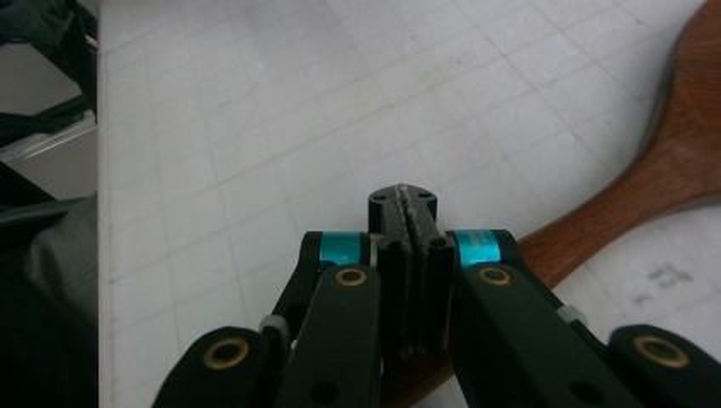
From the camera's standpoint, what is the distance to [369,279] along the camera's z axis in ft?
0.20

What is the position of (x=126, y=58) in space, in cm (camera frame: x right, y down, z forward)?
(-12.5, -7.7, 19.6)

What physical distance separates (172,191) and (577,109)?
0.495 ft

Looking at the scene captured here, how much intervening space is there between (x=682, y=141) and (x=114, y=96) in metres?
0.23

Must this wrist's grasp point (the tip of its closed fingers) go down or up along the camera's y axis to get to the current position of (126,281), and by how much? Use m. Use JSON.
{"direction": "down", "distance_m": 0.021}

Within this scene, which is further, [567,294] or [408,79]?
[408,79]

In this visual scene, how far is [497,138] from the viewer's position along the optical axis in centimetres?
12.4

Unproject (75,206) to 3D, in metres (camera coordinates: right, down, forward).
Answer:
(-0.216, 0.003, 0.278)

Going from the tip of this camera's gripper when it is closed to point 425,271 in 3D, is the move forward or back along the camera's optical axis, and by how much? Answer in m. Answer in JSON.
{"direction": "back", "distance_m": 0.041}

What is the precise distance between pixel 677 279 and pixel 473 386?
0.229ft

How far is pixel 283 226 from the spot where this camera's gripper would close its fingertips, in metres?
0.04

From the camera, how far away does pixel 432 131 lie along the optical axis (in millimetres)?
131

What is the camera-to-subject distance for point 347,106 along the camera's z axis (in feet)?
0.48

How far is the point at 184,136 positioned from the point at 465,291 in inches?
5.52

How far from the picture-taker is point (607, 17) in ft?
0.45

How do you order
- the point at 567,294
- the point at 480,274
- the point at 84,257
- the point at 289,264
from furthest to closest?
the point at 84,257, the point at 289,264, the point at 567,294, the point at 480,274

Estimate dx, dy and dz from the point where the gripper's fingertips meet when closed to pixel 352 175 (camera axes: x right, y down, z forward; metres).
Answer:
(-0.012, -0.016, 0.018)

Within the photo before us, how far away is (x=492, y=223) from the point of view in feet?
0.37

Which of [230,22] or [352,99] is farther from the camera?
[230,22]

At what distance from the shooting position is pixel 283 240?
0.12m

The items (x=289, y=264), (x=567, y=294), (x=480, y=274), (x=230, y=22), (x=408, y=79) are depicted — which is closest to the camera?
(x=480, y=274)

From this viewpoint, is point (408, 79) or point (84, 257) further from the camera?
point (84, 257)

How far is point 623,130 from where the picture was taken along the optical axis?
0.12 metres

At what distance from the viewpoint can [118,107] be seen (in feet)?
0.59

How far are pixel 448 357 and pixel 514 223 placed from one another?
0.164 ft

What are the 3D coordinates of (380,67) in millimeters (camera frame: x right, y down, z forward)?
(8, -56, 151)

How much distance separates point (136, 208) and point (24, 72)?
6.139 feet
